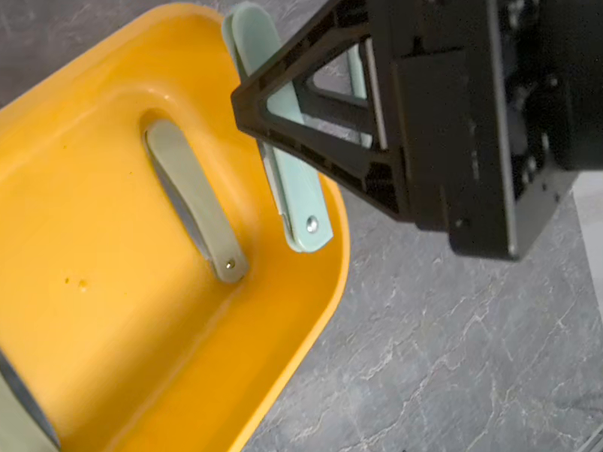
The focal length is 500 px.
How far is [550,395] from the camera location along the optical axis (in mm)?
569

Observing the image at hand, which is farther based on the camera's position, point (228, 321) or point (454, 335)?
point (454, 335)

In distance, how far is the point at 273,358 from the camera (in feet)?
0.827

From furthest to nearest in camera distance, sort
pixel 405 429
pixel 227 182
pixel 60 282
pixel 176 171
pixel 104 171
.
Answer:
1. pixel 405 429
2. pixel 227 182
3. pixel 176 171
4. pixel 104 171
5. pixel 60 282

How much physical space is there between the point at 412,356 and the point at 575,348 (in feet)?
0.864

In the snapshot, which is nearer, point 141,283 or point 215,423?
point 215,423

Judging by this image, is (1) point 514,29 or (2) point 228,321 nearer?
(1) point 514,29

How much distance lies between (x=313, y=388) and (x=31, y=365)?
19.2 centimetres

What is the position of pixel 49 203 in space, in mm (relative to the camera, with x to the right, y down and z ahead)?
(-124, -10, 228)

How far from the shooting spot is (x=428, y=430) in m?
0.432

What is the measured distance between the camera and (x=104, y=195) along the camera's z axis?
24.9 centimetres

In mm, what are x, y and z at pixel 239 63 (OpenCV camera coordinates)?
(-25, -59, 195)

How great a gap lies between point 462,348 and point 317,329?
0.247m

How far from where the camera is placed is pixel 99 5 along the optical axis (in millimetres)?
258

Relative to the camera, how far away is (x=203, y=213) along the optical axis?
0.942 feet

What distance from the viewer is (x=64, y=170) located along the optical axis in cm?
23.5

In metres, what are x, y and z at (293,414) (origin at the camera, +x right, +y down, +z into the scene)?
(-0.009, 0.112, 0.336)

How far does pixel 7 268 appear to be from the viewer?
0.210 metres

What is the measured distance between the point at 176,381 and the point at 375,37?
0.198 metres

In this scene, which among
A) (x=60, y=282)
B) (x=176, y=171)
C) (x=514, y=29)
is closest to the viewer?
(x=514, y=29)

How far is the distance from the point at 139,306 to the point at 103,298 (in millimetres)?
22

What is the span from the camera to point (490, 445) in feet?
1.607

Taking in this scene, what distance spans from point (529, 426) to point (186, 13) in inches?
18.68
